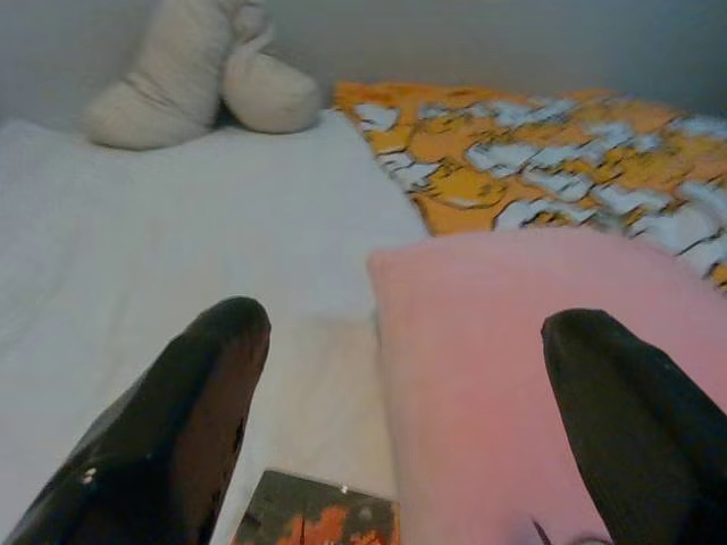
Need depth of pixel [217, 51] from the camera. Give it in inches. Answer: Around 35.2 in.
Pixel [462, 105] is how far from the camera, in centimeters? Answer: It's roughly 107.4 cm from the lens.
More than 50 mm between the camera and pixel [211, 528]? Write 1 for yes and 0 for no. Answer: 1
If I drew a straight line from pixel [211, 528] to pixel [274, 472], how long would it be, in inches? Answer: ~10.3 in
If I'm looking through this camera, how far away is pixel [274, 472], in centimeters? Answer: I'd say 31.5 cm.
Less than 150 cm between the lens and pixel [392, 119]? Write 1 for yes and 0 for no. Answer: 1
